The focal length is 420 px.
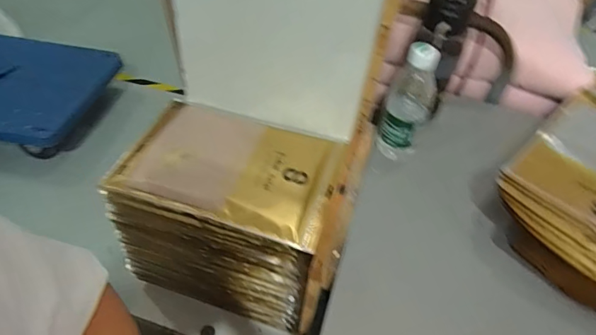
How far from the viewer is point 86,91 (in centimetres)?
143.6

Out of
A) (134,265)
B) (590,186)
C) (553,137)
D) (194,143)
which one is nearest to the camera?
(590,186)

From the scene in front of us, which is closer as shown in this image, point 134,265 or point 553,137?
point 553,137

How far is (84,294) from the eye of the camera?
34.1 centimetres

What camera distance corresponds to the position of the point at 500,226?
52.6cm

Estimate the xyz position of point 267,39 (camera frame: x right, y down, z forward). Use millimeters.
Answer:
(-56, -233, 756)

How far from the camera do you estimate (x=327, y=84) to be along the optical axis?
28.41 inches

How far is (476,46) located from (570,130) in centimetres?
20.5

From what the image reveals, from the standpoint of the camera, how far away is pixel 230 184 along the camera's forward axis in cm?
66.5

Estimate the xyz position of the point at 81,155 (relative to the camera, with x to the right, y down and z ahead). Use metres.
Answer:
(-0.800, -0.046, 1.540)

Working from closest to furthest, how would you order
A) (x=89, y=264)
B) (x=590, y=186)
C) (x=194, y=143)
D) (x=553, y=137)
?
(x=89, y=264), (x=590, y=186), (x=553, y=137), (x=194, y=143)

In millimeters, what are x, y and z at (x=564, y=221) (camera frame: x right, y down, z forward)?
(315, 64, 491)

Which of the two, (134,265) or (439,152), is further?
(134,265)

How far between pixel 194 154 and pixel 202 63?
0.660 feet

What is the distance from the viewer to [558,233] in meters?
0.486

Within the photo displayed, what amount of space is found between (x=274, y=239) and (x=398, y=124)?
0.246 meters

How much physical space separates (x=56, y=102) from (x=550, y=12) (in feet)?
4.668

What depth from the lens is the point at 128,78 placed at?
1871mm

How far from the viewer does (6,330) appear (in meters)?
0.262

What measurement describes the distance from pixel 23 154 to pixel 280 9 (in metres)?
1.257

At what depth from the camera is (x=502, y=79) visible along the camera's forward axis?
75.4 cm

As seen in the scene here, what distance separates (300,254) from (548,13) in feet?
2.194
